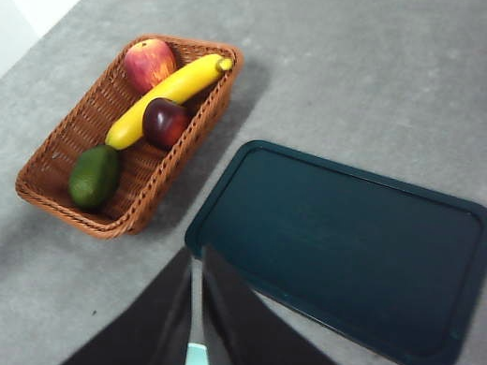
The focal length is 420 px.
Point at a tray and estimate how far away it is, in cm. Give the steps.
Location: (337, 255)
Edges: (314, 321), (362, 170)
Size in the image = √((362 - 314)² + (321 - 170)²) = 158 px
Real size ≈ 16.3 cm
Depth = focal length · real size / size in the image = 420 · 16.3 / 158 = 43.3 cm
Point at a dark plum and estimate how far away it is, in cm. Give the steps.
Location: (166, 121)
Edges: (151, 143), (175, 103)
Size in the image = √((175 - 151)² + (143 - 103)²) = 47 px
Real size ≈ 5.7 cm
Depth = focal length · real size / size in the image = 420 · 5.7 / 47 = 50.9 cm
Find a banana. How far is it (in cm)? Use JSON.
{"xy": [169, 94], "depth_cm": 53.2}
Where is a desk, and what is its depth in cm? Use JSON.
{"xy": [337, 48], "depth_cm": 56.9}
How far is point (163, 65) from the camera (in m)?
0.566
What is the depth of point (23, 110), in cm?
71.7
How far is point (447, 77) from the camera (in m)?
0.486
